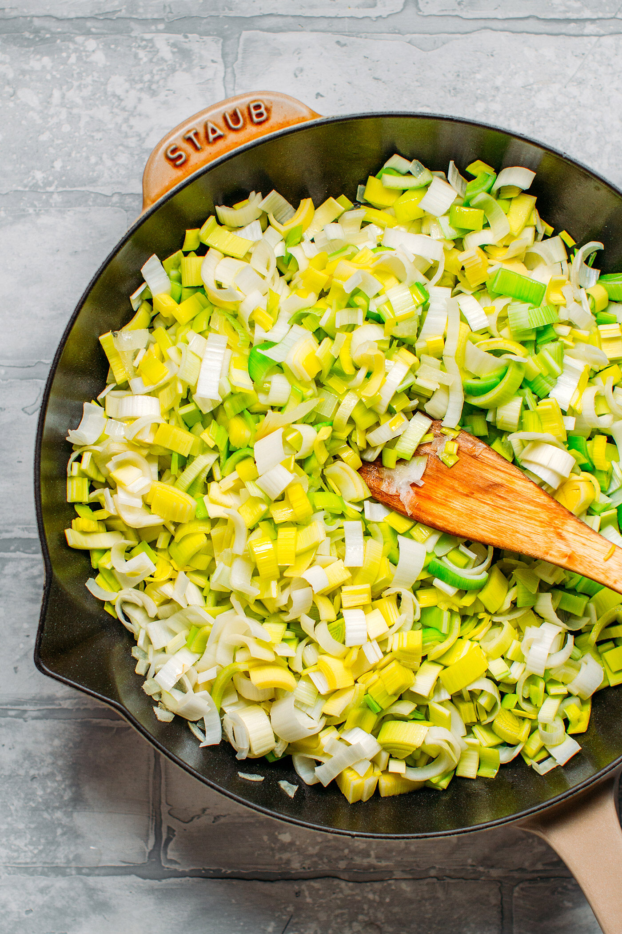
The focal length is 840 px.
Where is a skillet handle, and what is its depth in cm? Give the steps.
Pixel: (217, 137)
Edges: (143, 176), (294, 98)
Span in the image = sqrt((294 - 143)^2 + (176 - 98)^2) = 170 px
Actual span ≈ 7.9 cm
Distance from the camera = focal length * actual span / span in the image = 840 * 7.9 / 170 = 39.0 cm
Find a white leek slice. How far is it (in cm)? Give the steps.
Pixel: (212, 367)
Edges: (206, 398), (217, 334)
Span in the image = sqrt((217 - 206)^2 + (398 - 334)^2) = 65 px
Actual span ≈ 3.0 cm
Distance from the camera = focal length * actual span / span in the image = 840 * 3.0 / 65 = 38.8 cm
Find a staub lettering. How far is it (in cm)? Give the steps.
Pixel: (217, 131)
Edges: (166, 157), (266, 105)
Span in the image = sqrt((266 - 166)^2 + (157 - 105)^2) = 113 px
Actual span ≈ 5.2 cm
Distance from the camera = focal length * actual span / span in the image = 840 * 5.2 / 113 = 38.7 cm
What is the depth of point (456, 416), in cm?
39.7
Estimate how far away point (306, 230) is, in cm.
41.9
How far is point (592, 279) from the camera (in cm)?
42.1
